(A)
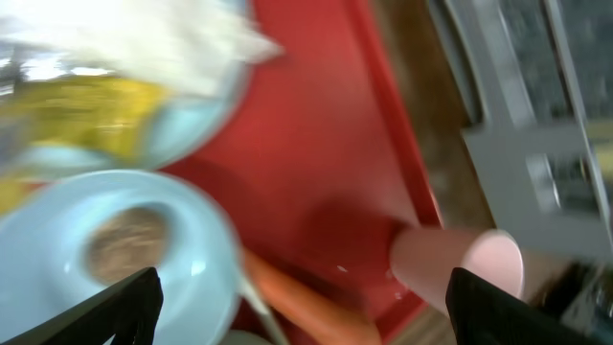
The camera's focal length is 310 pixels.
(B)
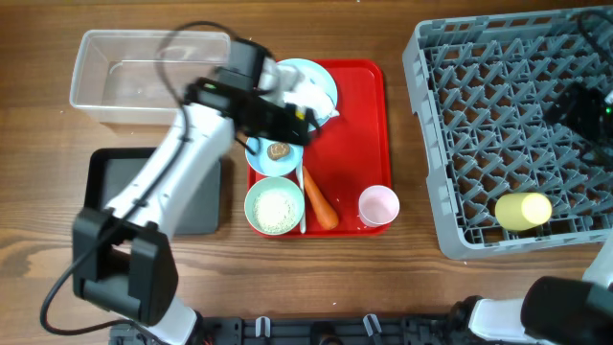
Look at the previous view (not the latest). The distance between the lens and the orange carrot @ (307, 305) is 9.0 inches.
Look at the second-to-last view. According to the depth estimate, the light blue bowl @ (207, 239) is 8.0 inches from the camera.
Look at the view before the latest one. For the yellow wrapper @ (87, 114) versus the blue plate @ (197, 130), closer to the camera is the yellow wrapper.
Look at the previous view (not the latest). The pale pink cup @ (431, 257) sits 9.7 inches from the camera.
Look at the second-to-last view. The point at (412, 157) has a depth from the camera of 11.3 inches.
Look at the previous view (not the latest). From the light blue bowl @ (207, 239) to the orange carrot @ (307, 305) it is 3.5 inches.
